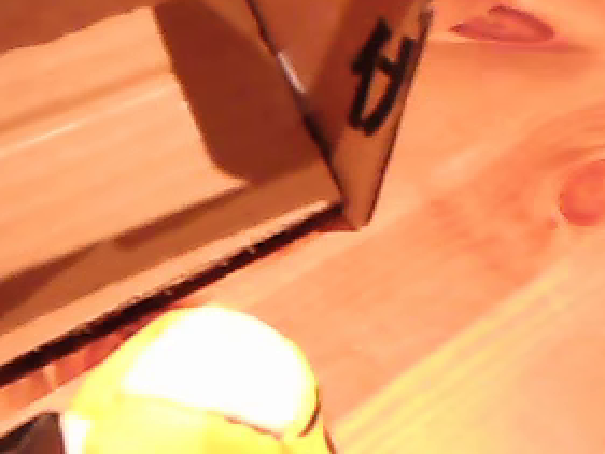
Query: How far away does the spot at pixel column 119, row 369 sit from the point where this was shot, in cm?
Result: Maybe 19.4 centimetres.
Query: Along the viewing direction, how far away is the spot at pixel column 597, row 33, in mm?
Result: It's roughly 360 millimetres from the lens.
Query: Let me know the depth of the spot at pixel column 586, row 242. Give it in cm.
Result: Close to 29.3 centimetres.
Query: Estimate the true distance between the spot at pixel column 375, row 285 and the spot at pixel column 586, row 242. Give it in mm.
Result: Close to 70 millimetres.
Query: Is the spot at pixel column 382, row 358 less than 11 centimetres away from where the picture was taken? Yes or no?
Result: no
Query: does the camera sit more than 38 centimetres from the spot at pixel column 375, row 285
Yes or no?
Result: no
